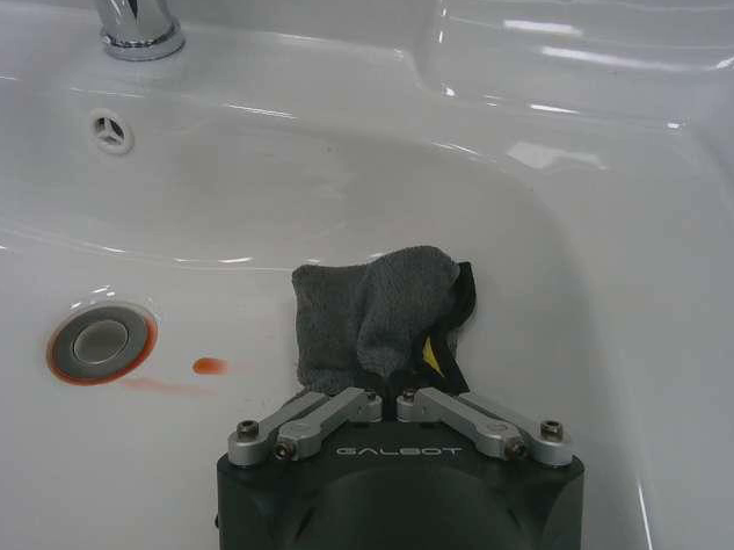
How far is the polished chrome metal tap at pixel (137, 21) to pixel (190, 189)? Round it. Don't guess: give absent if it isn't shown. About 10 centimetres, straight-line.
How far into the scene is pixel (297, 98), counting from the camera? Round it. Pixel (297, 98) sits about 27 centimetres away.
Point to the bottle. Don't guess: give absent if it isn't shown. absent
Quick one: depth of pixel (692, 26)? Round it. Approximately 26 centimetres.
